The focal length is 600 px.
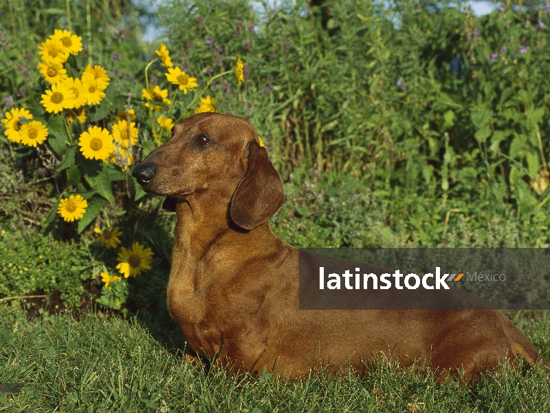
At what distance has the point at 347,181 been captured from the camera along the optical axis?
5.25 meters

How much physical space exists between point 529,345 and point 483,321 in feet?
1.18

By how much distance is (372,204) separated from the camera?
508 centimetres

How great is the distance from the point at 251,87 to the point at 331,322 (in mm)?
2885

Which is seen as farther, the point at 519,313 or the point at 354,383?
the point at 519,313

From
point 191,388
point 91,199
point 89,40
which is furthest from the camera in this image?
point 89,40

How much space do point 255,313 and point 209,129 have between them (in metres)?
0.86

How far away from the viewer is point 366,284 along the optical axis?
3.00 metres

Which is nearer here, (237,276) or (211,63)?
(237,276)

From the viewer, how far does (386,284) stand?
3.05 meters

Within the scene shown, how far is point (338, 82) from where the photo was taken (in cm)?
526

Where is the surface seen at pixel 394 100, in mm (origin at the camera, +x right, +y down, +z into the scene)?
(1096, -971, 5519)

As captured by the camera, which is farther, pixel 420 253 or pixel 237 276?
pixel 420 253

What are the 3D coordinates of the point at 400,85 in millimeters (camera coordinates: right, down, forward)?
(1162, -1118, 5594)

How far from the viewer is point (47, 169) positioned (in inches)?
164

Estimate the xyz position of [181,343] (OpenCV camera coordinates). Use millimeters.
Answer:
(-535, 788, 3458)

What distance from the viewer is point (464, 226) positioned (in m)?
4.83

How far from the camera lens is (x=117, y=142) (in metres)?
3.83

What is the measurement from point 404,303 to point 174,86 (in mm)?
2236

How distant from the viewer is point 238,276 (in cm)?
273

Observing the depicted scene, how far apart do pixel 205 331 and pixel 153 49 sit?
15.6 ft

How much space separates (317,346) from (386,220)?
2679 mm

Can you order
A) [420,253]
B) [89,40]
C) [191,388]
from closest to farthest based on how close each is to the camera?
[191,388] < [420,253] < [89,40]
